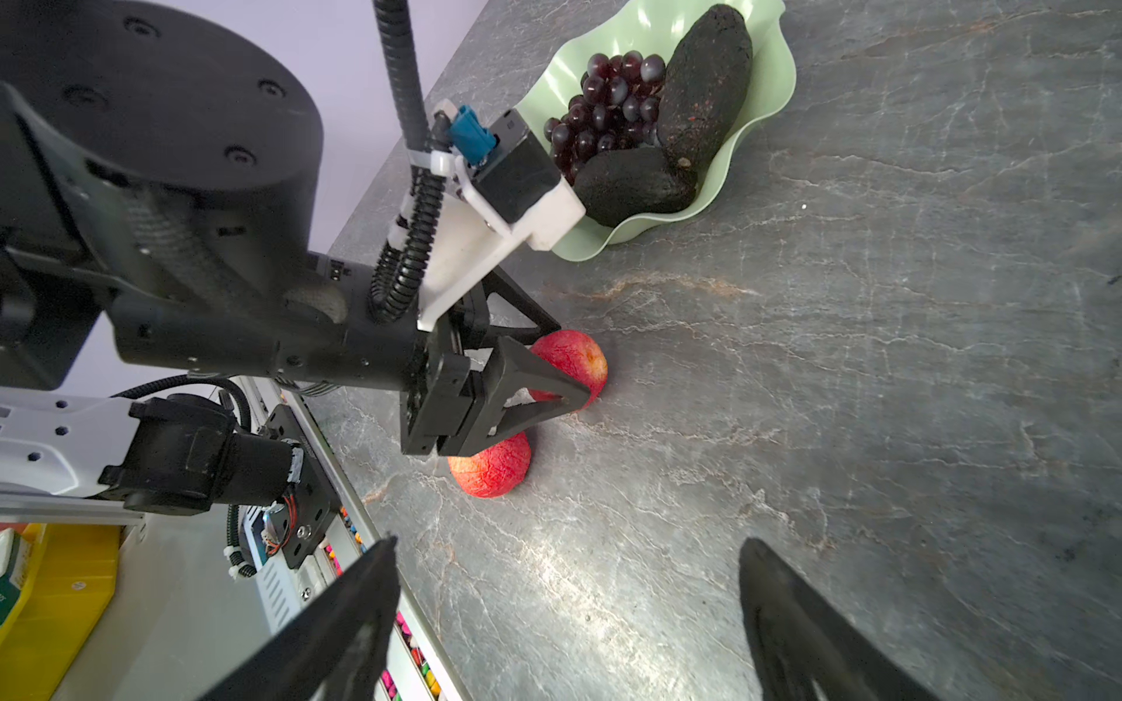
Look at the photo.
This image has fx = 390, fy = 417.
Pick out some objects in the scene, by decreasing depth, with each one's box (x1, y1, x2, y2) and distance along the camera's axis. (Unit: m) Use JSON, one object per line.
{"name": "light green bowl", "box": [515, 0, 796, 262], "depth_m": 0.322}
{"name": "purple grape bunch", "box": [544, 50, 666, 184], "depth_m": 0.310}
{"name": "dark avocado", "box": [574, 148, 697, 227], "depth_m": 0.279}
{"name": "dark avocado", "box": [658, 4, 753, 172], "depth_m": 0.225}

